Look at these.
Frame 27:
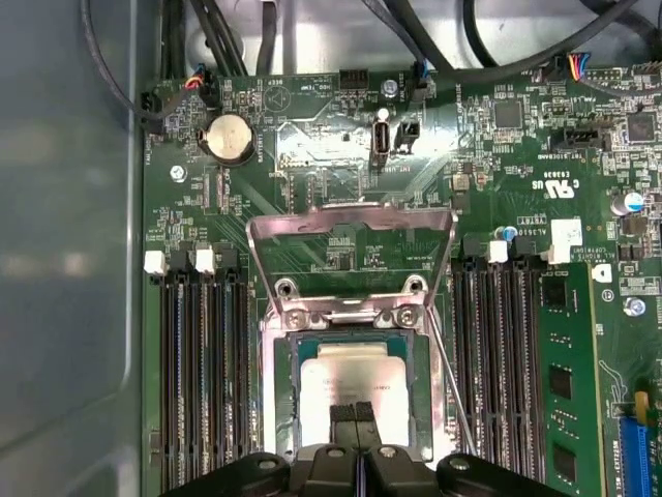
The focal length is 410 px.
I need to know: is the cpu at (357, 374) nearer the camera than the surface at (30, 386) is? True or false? False
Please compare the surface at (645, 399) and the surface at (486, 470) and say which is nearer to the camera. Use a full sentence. Measured from the camera, the closer of the surface at (645, 399) and the surface at (486, 470) is the surface at (486, 470).
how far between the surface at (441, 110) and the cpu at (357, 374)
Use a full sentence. In the real scene, the surface at (441, 110) and the cpu at (357, 374) are separated by 12.0 centimetres, point to point.
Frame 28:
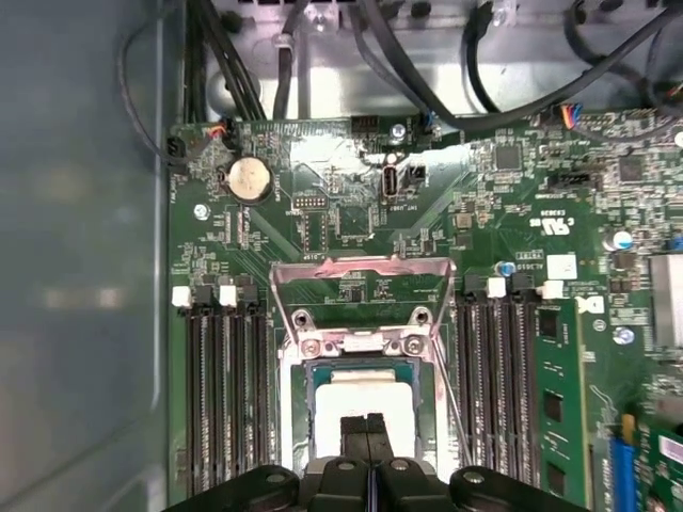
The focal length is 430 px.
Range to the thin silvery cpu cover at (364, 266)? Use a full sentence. The distance between the camera and the thin silvery cpu cover at (364, 266) comes out to 19.7 centimetres.
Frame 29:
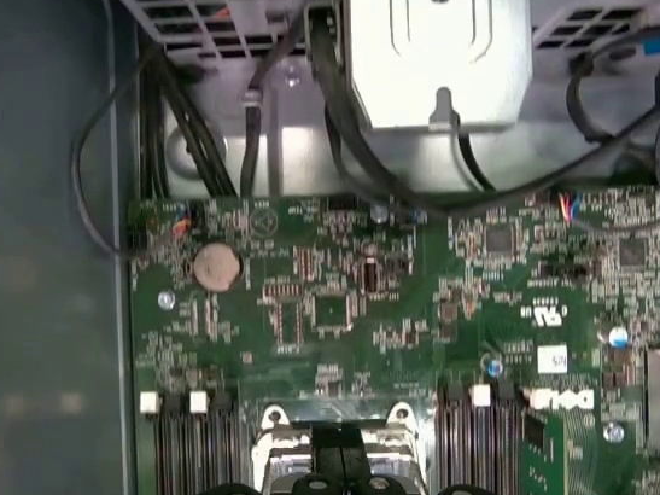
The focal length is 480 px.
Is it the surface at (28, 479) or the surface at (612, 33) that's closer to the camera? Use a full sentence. Depth-wise, of the surface at (28, 479) and the surface at (612, 33), the nearer is the surface at (28, 479).
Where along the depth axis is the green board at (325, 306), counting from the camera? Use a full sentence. The green board at (325, 306) is at a depth of 21.0 centimetres.
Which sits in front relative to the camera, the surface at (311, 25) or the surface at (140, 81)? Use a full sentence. Comparing the surface at (311, 25) with the surface at (140, 81), the nearer to the camera is the surface at (311, 25).
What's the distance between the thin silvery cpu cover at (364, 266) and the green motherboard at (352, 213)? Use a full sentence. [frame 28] In the real scene, the thin silvery cpu cover at (364, 266) and the green motherboard at (352, 213) are separated by 2.5 centimetres, point to point.
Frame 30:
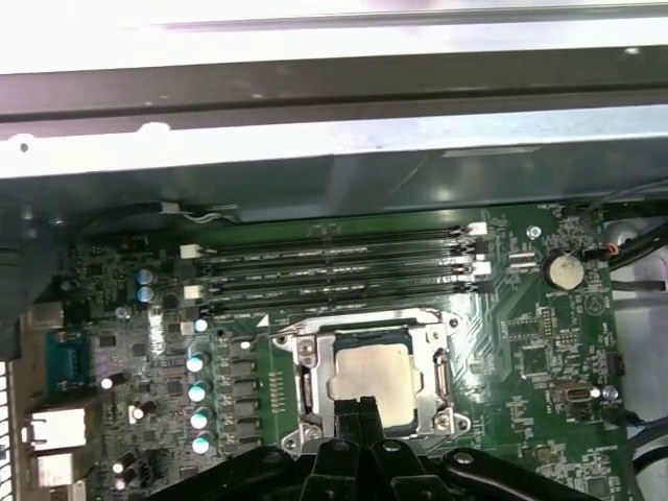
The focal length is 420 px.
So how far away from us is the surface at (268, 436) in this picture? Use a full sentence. The distance between the lens and the surface at (268, 436) is 21.8 centimetres.
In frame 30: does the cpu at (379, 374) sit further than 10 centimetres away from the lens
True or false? True
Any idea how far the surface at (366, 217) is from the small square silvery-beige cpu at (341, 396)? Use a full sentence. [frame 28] The real-world distance between the surface at (366, 217) and the small square silvery-beige cpu at (341, 396) is approximately 8.2 centimetres.
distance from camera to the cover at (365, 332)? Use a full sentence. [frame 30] The cover at (365, 332) appears at a camera distance of 22.1 centimetres.
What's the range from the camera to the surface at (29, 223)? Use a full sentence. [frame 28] Along the camera's viewing axis, the surface at (29, 223) is 11.6 centimetres out.
